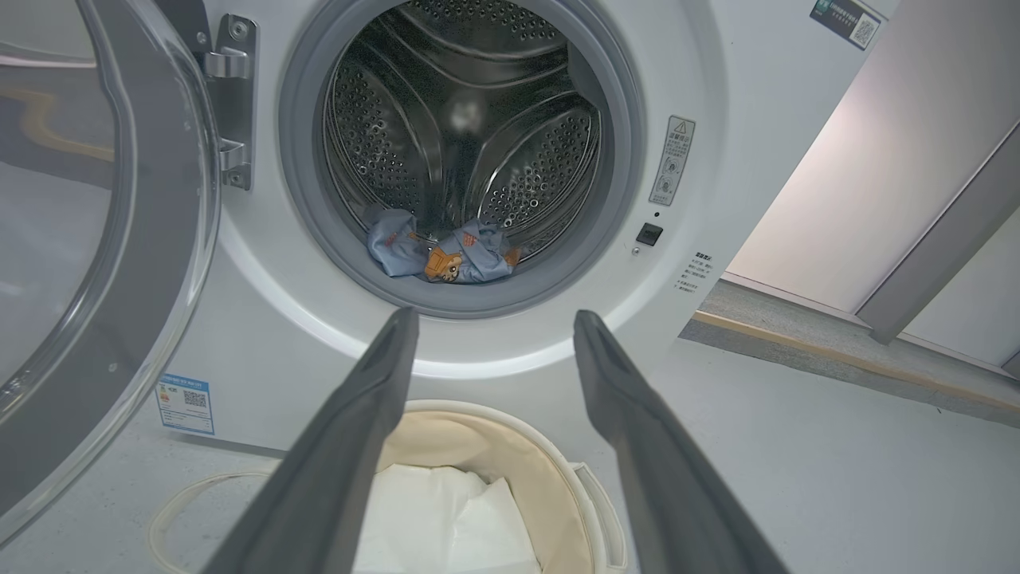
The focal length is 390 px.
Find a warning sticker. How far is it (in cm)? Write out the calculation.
Position in the image: (674, 160)
Opposite edges: (661, 205), (683, 118)
Size in the image = √((683 - 661)² + (205 - 118)²) = 90 px
Real size ≈ 8.2 cm
Distance = focal length × real size / size in the image = 390 × 8.2 / 90 = 35.5 cm
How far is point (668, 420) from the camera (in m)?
0.07
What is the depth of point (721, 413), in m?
0.99
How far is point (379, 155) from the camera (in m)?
0.67
